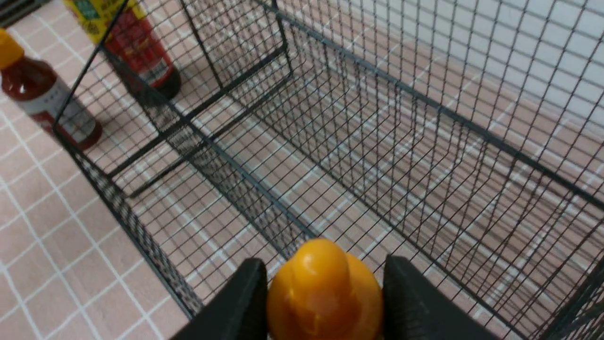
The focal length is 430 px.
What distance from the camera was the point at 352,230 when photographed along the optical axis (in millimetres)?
380

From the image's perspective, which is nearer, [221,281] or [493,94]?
[221,281]

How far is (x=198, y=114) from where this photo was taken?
486 mm

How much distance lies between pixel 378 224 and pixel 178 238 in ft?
0.623

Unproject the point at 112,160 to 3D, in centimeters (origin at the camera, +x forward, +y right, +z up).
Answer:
(47.5, -22.0, 1.9)

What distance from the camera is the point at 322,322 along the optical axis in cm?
9.0

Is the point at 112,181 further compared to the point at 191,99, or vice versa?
the point at 191,99

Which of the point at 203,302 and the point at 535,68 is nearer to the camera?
the point at 203,302

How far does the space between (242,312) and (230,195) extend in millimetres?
338

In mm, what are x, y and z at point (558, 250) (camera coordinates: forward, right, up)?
(340, 196, -58)

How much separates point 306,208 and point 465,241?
141mm

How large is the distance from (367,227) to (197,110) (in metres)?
0.237

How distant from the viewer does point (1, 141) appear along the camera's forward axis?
0.522 m

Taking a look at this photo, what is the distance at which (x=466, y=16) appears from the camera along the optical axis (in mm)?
416

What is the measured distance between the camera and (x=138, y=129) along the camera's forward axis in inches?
19.52

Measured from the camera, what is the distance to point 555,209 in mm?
353

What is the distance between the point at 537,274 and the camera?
33.5 cm

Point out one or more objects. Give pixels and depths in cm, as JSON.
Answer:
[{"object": "orange cap", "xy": [325, 288], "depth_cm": 8.6}]
